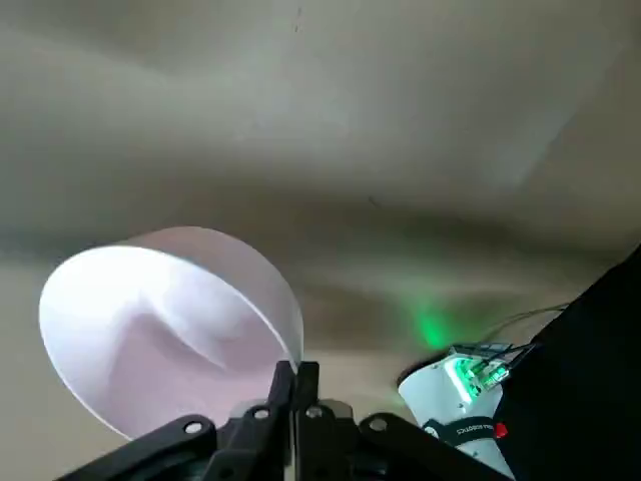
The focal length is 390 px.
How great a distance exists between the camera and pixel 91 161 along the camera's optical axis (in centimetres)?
32.4

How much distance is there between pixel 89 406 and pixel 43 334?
4.2cm

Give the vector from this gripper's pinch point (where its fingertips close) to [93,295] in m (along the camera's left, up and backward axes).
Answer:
(0.095, 0.031, -0.019)

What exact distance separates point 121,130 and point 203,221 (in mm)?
116

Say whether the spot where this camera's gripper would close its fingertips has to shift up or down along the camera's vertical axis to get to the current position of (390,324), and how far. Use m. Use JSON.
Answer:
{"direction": "down", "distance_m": 0.075}

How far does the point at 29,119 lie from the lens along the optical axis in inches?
11.46

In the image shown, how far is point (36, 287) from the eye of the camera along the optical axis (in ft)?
1.314

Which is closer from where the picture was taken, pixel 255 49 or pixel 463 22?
pixel 255 49

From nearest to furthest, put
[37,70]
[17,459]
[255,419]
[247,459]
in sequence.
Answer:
1. [247,459]
2. [255,419]
3. [37,70]
4. [17,459]

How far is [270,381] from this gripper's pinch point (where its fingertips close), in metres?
0.054

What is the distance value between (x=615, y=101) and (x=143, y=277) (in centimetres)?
48.9

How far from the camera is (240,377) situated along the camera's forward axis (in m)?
0.210

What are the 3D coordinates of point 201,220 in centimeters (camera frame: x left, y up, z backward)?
(12.2, 2.2, -39.3)

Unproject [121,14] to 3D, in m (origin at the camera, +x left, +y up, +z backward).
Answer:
(0.135, 0.154, -0.260)

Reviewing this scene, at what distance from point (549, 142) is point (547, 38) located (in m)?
0.123

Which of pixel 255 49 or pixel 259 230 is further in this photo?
pixel 259 230

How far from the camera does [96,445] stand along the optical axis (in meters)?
0.660

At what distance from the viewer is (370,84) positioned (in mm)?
336

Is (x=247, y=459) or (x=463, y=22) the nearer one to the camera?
(x=247, y=459)

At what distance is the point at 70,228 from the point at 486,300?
58.6 cm

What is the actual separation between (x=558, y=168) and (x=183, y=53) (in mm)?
429

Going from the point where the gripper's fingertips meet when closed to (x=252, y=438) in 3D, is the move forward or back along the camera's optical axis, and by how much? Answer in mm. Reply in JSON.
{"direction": "back", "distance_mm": 59}

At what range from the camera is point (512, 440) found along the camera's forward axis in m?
0.702

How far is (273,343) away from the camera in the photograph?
19.7cm

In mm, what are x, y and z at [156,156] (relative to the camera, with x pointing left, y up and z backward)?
(143, 74, -335)

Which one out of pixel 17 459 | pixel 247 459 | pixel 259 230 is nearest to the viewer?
pixel 247 459

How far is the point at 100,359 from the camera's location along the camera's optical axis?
184mm
